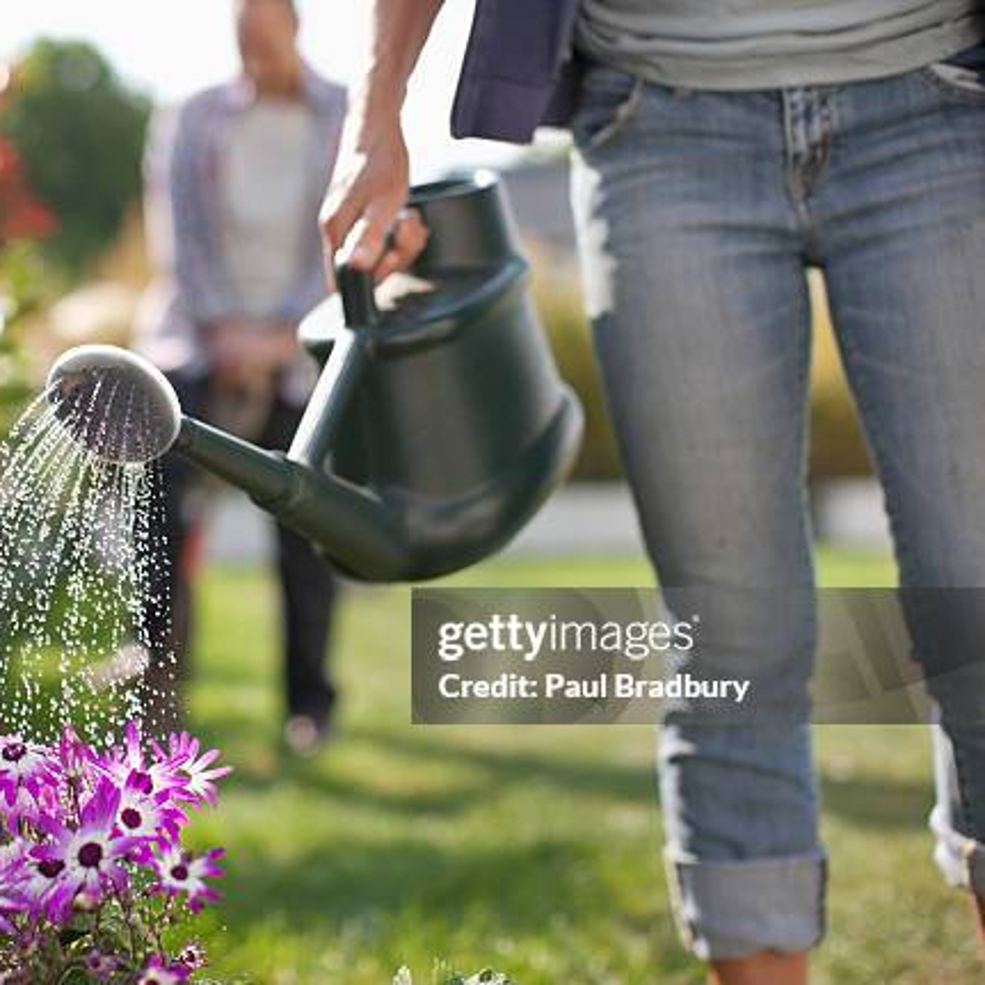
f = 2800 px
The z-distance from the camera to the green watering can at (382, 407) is 3.366 metres.
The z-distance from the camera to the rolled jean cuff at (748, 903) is 3.324 metres.
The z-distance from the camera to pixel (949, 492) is 3.254 metres.
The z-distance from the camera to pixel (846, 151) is 3.298 metres.
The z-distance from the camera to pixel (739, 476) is 3.338 metres.
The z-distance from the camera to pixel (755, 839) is 3.344 metres.
